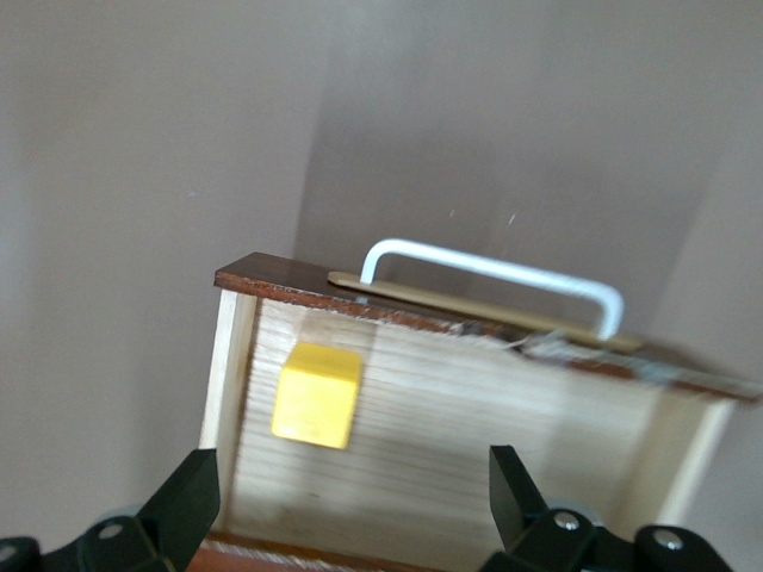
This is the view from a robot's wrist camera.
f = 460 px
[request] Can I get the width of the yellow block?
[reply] ~49 mm
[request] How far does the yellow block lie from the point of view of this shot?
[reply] ~283 mm
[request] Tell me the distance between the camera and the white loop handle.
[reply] ~346 mm
